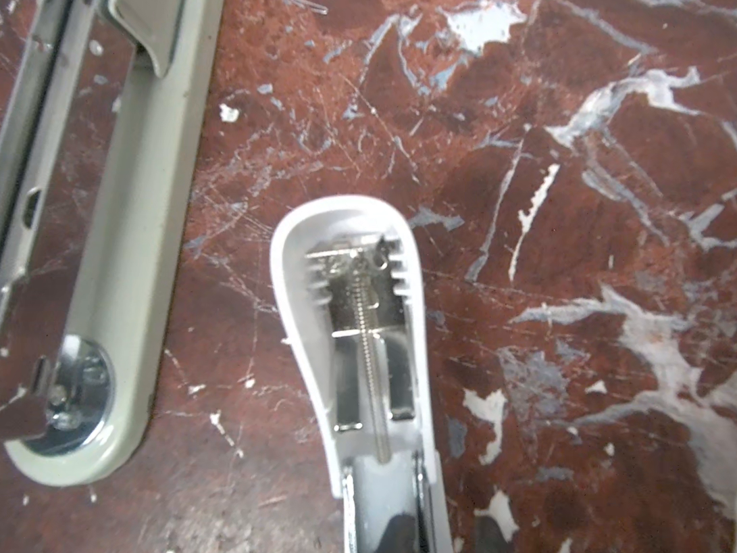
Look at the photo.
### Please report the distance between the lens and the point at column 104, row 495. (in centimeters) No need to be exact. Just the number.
13

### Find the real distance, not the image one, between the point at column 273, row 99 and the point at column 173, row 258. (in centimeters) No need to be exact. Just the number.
5

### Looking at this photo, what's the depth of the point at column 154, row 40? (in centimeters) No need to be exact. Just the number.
13

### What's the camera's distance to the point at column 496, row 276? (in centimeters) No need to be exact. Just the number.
12

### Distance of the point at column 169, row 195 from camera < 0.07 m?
nope

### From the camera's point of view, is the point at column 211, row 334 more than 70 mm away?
yep

